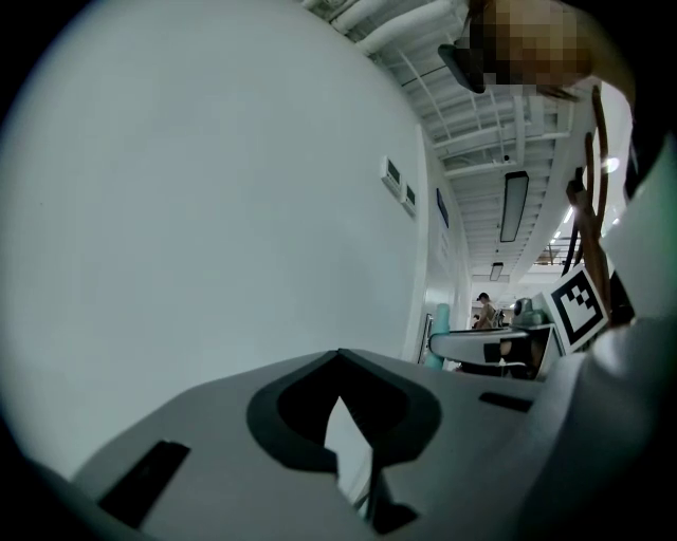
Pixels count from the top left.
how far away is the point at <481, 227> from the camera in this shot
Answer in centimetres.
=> approx. 192.7 cm
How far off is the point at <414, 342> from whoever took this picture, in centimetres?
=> approx. 45.5 cm
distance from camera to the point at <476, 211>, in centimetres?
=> approx. 166.9 cm
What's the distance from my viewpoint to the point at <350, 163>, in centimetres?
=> approx. 29.0 cm
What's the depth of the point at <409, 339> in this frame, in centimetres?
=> approx. 46.3 cm
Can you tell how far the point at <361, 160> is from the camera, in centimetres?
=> approx. 31.4 cm
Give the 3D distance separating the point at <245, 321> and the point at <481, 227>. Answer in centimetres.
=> approx. 300.1 cm
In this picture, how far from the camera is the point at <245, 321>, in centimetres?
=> approx. 16.6 cm
